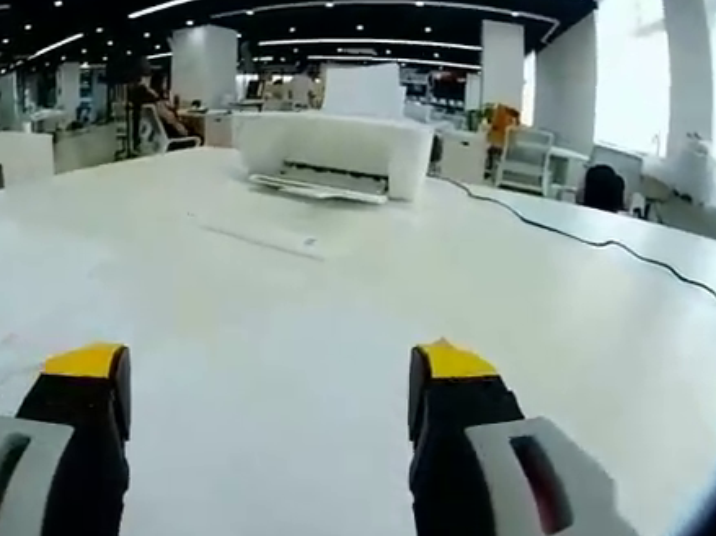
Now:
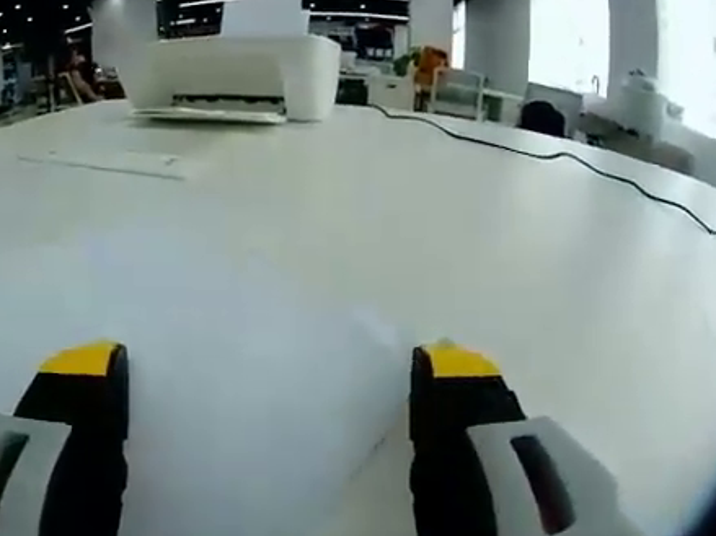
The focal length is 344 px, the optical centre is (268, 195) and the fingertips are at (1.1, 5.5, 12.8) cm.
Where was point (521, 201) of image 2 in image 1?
[577, 288]
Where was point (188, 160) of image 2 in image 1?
[319, 239]
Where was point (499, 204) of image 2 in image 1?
[555, 294]
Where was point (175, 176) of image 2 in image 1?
[315, 257]
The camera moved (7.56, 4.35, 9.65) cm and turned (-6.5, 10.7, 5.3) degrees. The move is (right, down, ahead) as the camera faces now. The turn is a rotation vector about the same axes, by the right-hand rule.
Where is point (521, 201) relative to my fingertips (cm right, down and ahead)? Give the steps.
In image 1: (577, 288)
Lens distortion: too large to triangulate
Estimated depth ≈ 25.2 cm
Right of the camera ≈ 23.1 cm
Down from the camera ≈ 0.5 cm
From the fingertips = (right, down, depth) - fingertips = (23.1, 0.5, 25.2) - (1.1, 5.5, 12.8) = (22.0, -5.0, 12.4) cm
Is that point where the fingertips would close? no
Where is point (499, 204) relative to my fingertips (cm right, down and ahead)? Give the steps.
In image 1: (555, 294)
Lens distortion: too large to triangulate
Estimated depth ≈ 24.8 cm
Right of the camera ≈ 20.0 cm
Down from the camera ≈ 0.7 cm
From the fingertips = (right, down, depth) - fingertips = (20.0, 0.7, 24.8) - (1.1, 5.5, 12.8) = (18.9, -4.8, 12.0) cm
Is that point where the fingertips would close? no
